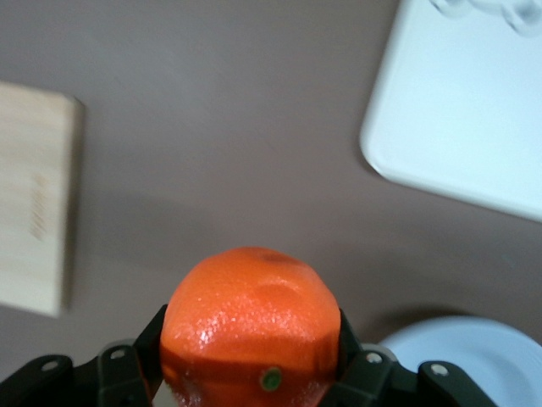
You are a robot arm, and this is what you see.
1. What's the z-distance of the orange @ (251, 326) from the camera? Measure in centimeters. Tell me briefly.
Looking through the camera, the orange @ (251, 326) is about 10.8 cm away.
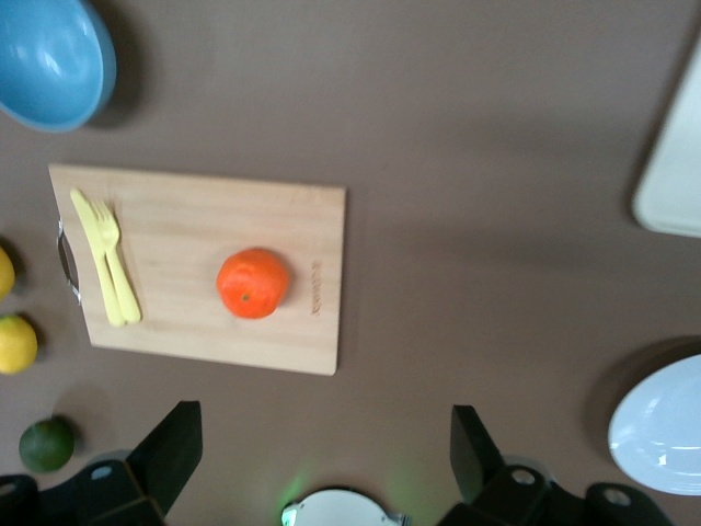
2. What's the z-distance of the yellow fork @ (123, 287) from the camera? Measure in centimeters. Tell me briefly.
Looking through the camera, the yellow fork @ (123, 287) is about 51.2 cm away.
